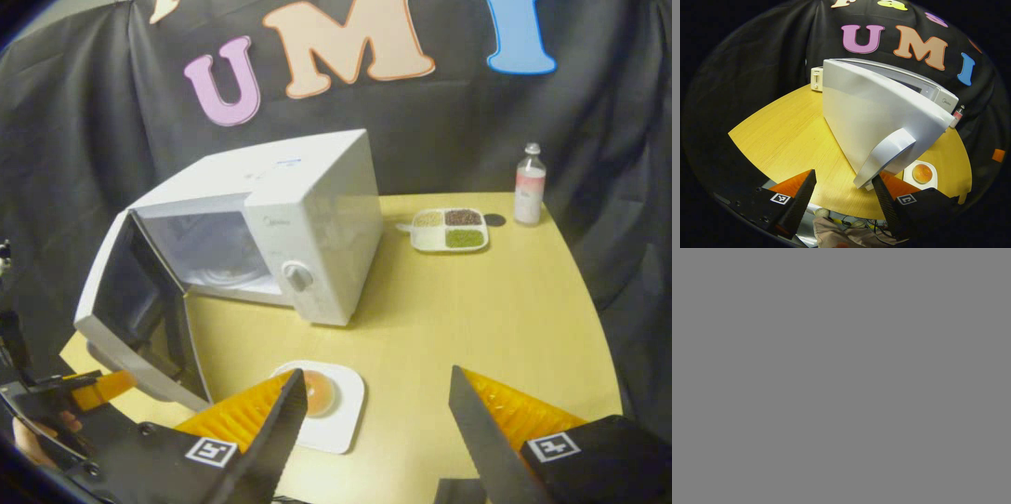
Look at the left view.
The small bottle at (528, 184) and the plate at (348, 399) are 527mm apart.
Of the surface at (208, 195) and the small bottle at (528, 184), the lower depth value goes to the surface at (208, 195).
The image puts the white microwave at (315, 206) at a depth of 344mm.
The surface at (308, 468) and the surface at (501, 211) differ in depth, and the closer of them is the surface at (308, 468).
